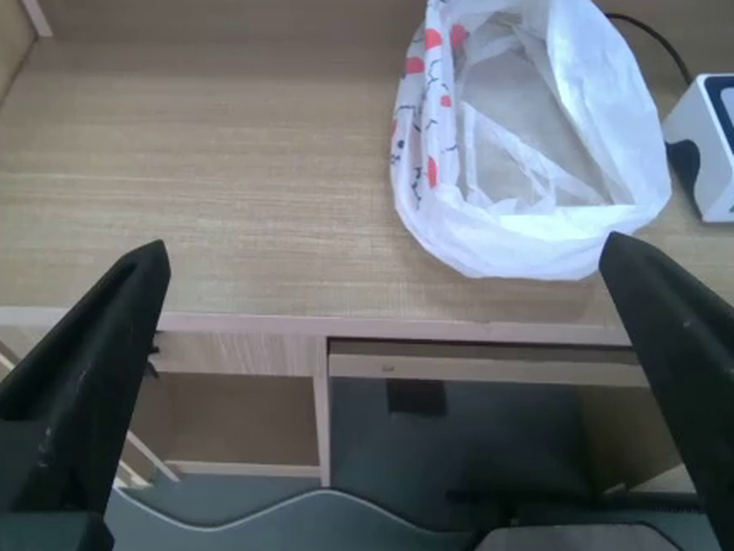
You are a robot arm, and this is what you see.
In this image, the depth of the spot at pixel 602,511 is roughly 40in.
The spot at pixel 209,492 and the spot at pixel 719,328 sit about 40in from each other.
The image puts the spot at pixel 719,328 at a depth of 4in.
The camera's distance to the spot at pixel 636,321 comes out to 5in.
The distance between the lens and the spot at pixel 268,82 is 21in.
